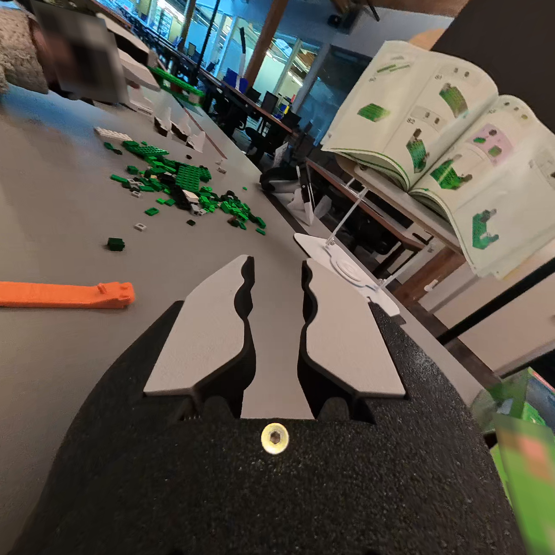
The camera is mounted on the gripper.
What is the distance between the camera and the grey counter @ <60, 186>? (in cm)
22.3 cm
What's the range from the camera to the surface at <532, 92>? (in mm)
317 mm
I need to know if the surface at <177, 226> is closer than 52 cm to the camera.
yes
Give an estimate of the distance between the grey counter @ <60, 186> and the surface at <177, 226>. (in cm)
10.8 cm
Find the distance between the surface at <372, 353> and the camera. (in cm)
7.3 cm
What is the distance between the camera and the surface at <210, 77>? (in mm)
3605 mm
